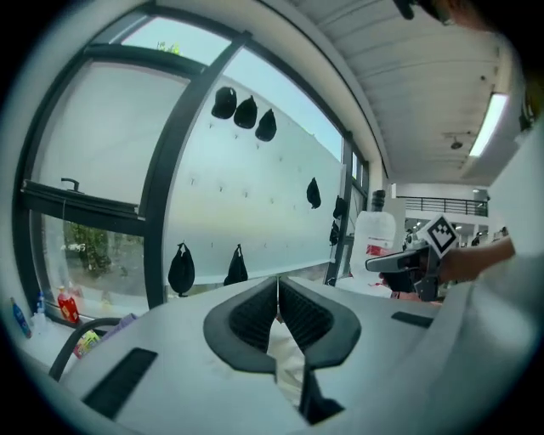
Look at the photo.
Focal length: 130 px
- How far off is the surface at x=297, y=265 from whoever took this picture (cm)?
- 106.7 centimetres
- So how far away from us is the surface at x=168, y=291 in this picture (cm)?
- 49.7 centimetres
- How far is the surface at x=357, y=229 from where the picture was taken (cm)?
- 71.4 centimetres
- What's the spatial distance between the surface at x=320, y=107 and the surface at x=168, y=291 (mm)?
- 1995 millimetres
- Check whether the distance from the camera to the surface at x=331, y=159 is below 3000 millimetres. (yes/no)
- yes
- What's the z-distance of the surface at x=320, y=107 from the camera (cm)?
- 108.8 centimetres
